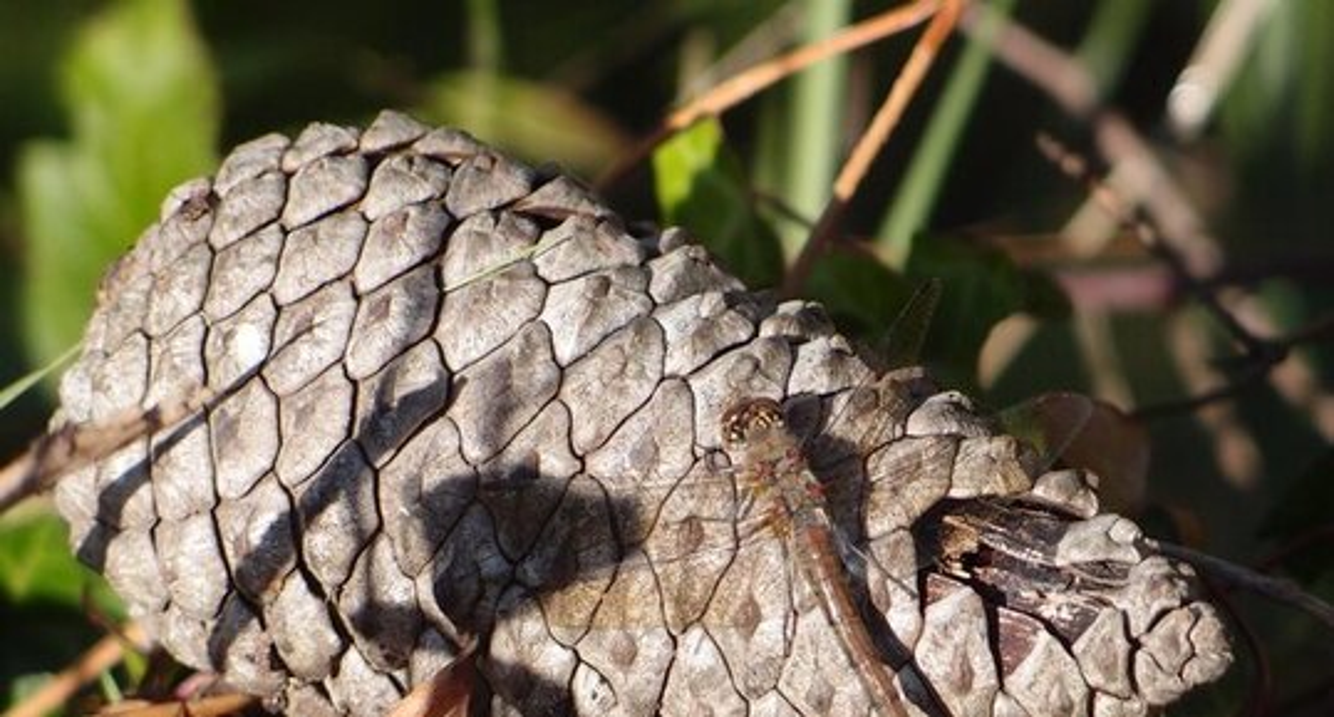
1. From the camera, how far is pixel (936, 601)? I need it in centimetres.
24.9 centimetres
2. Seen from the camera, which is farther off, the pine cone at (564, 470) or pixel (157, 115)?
pixel (157, 115)
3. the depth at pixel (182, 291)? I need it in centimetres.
26.6 centimetres
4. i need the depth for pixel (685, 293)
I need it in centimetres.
26.1 centimetres
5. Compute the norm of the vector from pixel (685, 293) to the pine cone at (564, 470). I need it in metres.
0.019 metres
